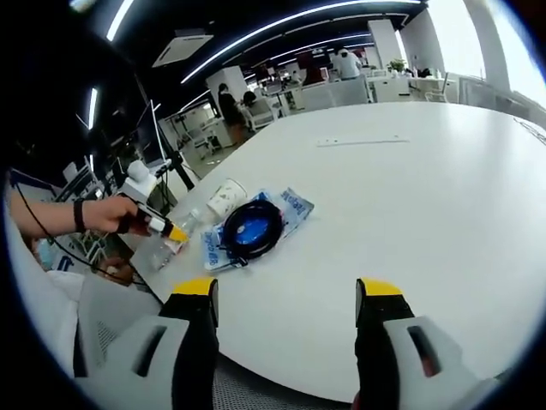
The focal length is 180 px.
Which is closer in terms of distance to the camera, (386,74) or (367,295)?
(367,295)

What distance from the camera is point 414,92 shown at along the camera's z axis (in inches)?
122.92

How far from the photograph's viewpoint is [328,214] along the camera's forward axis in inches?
12.01

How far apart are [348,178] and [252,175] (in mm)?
295

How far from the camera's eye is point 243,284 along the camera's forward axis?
254 mm

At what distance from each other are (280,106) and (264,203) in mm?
3545

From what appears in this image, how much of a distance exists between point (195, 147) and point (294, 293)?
5.138 metres

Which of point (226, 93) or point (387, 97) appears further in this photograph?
point (226, 93)

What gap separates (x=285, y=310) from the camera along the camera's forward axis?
199mm

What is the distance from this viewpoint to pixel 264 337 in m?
0.178

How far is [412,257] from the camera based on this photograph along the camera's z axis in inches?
6.99

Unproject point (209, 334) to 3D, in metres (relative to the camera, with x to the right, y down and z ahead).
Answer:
(-0.031, 0.061, 0.066)

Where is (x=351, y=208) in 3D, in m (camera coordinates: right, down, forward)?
(0.134, 0.007, 0.292)

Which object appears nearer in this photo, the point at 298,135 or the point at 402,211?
the point at 402,211

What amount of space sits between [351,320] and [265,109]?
3108mm

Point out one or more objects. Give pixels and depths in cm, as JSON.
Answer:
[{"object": "cup", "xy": [224, 197], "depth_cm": 38.8}, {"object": "packet", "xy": [246, 231], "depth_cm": 32.1}, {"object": "thin flat strip", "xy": [366, 142], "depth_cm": 46.1}, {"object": "white table", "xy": [411, 205], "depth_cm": 24.0}, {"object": "bottle", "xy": [171, 246], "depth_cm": 35.5}]

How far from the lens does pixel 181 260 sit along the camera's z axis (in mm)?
350

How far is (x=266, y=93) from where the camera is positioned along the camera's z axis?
10.776 ft
